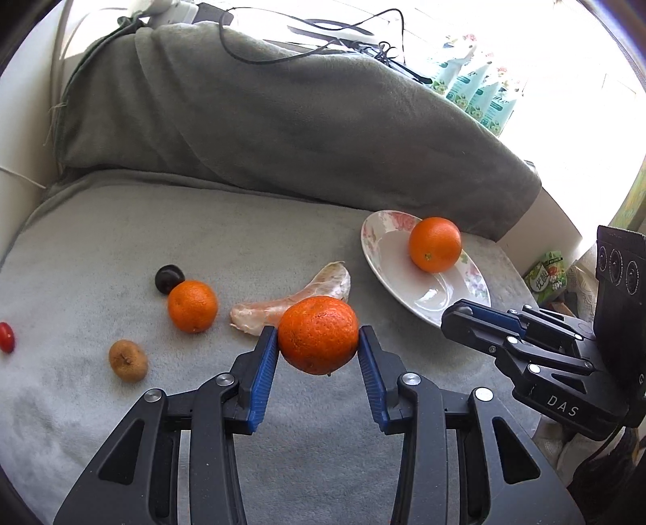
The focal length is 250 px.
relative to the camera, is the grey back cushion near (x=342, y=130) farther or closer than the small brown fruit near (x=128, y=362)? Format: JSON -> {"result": "farther"}
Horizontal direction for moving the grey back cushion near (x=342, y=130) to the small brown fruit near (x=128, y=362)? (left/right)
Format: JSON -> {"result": "left"}
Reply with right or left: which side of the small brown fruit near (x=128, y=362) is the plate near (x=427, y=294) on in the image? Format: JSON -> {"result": "right"}
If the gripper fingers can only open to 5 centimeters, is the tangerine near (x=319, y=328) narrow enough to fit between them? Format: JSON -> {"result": true}
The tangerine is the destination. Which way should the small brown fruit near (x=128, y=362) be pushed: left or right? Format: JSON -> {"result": "right"}
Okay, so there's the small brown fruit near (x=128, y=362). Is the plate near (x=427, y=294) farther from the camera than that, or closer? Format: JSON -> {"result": "farther"}
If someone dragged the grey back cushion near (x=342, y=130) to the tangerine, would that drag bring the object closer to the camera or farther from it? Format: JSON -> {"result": "closer"}
